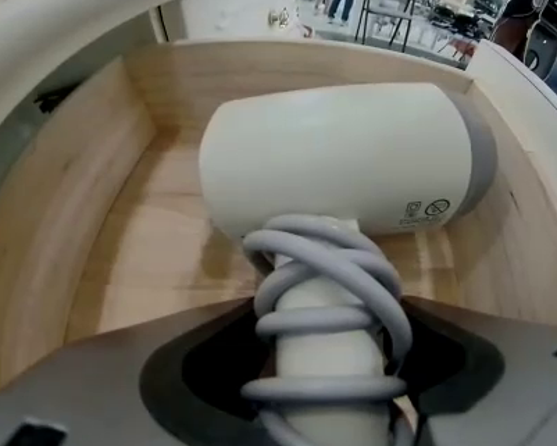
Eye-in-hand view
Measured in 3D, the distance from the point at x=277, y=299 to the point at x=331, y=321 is 24 millimeters.
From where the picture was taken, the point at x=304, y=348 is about 66 millimeters away.
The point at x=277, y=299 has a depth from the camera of 79 millimeters.
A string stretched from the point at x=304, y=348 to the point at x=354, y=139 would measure 78 millimeters.
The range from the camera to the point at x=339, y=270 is 63 millimeters.
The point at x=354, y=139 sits 74 millimeters from the camera.
